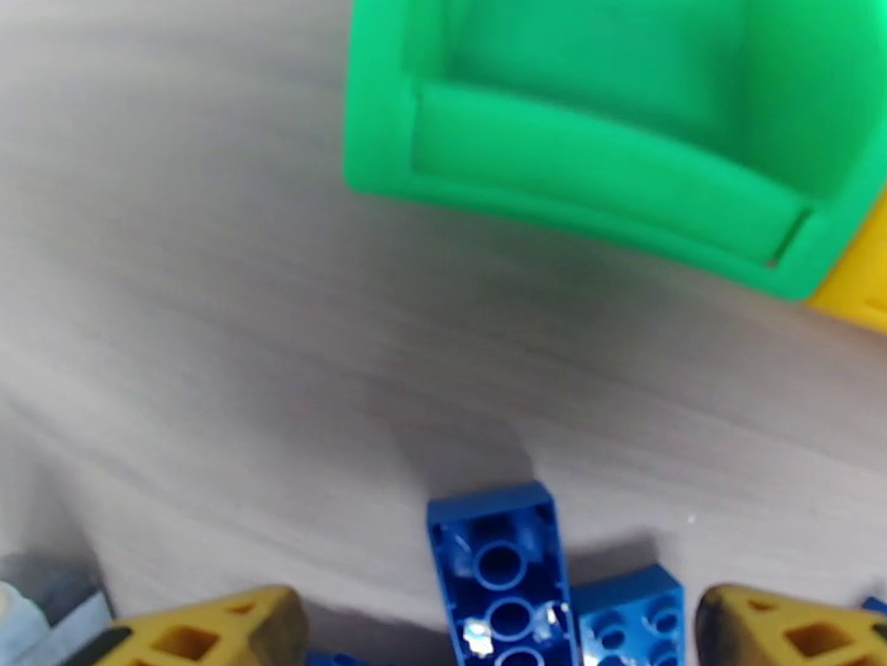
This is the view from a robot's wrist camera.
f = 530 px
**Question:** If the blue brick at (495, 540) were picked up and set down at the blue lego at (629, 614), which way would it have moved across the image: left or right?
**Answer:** Right

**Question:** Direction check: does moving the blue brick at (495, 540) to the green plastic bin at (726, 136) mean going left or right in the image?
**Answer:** Right

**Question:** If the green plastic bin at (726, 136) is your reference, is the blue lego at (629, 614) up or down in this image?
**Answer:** Down

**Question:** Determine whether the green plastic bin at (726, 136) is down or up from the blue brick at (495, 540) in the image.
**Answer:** Up

